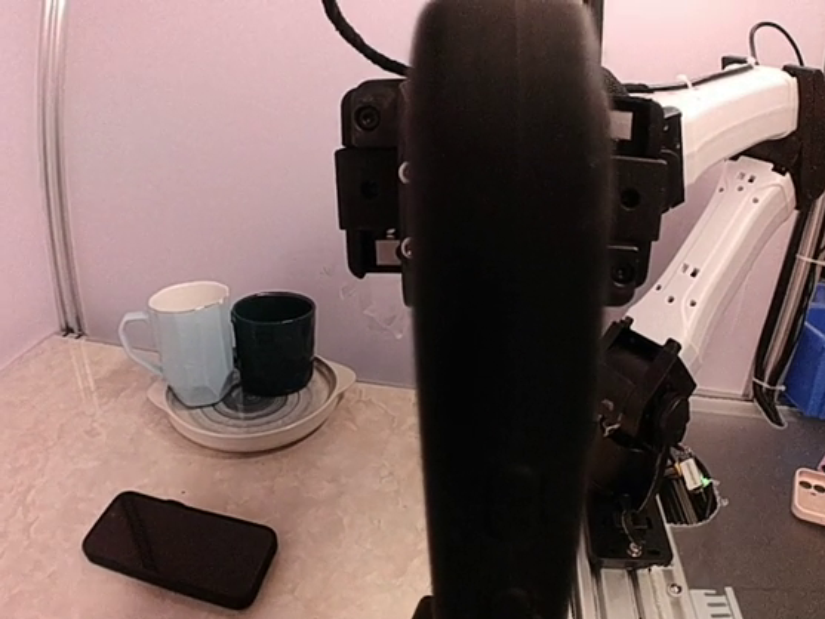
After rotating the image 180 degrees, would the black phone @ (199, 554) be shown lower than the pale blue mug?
no
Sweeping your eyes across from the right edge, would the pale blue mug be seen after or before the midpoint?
after
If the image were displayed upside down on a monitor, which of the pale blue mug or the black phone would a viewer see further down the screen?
the pale blue mug
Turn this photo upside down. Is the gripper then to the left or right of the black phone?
left
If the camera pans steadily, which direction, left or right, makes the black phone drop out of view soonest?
right
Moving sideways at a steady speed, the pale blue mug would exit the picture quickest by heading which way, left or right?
left
